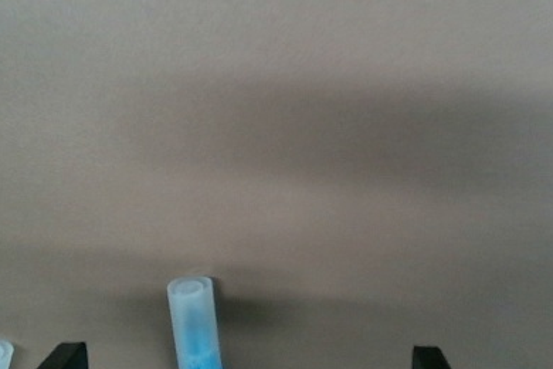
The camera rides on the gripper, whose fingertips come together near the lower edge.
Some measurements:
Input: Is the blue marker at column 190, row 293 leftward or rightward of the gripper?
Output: left
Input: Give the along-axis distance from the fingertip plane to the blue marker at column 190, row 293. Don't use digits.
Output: three centimetres
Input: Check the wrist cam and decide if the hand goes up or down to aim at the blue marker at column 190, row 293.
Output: up
